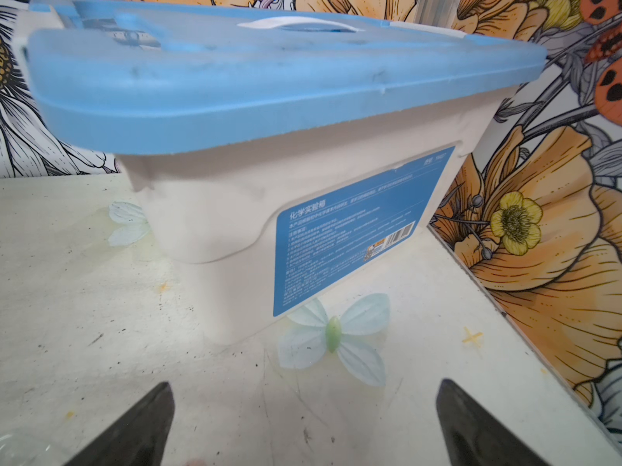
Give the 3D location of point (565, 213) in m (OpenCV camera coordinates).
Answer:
(0.244, -0.017, 0.260)

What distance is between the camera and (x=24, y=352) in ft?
0.601

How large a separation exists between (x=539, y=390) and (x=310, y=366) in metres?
0.186

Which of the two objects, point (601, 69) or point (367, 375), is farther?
point (601, 69)

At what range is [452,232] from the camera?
0.402m

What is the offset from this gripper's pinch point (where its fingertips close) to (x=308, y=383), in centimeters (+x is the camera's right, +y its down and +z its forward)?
(0.0, 5.1, 9.8)

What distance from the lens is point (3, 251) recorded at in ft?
0.810

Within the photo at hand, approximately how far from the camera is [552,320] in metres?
0.275

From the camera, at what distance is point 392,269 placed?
0.287 metres

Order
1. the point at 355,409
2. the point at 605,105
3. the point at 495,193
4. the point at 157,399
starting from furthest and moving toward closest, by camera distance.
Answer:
the point at 495,193
the point at 605,105
the point at 355,409
the point at 157,399

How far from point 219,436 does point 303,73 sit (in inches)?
7.62

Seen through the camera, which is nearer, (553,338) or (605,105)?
(605,105)

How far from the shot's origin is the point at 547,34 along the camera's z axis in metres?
0.267

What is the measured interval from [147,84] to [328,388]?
0.197 metres

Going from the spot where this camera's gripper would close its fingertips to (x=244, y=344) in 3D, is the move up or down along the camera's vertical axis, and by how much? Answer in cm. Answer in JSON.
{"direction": "down", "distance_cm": 3.0}

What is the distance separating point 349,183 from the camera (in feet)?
0.523

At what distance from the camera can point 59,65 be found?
6.6 centimetres

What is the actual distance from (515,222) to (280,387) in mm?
308

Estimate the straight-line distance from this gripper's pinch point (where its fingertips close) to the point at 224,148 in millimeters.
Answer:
88

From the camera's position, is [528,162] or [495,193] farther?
[495,193]

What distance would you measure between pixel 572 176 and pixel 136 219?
0.453m

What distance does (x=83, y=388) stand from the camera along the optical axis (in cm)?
17.1

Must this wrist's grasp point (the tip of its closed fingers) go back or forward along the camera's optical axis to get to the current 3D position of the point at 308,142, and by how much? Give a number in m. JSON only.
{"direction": "forward", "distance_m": 0.026}

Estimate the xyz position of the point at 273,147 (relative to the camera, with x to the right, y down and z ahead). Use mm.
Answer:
(-16, -33, 109)

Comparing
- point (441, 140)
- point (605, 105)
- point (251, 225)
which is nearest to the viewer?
point (251, 225)

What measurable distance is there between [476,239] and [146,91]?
0.398 metres

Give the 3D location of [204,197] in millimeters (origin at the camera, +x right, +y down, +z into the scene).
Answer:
(-43, -13, 105)
